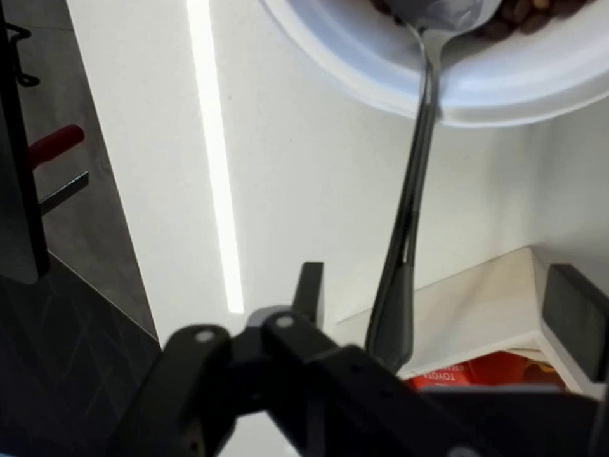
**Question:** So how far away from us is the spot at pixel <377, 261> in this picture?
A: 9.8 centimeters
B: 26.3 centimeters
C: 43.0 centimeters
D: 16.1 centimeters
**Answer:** B

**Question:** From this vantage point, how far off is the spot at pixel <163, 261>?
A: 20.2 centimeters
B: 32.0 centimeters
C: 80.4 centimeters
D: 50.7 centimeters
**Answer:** B

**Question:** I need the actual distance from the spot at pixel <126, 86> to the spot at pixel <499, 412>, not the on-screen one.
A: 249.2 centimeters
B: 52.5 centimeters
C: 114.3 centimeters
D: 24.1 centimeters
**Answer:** D

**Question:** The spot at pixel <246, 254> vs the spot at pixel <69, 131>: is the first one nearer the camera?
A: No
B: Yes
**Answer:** B

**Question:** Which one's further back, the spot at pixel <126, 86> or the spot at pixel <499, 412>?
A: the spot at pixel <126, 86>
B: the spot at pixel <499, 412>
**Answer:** A

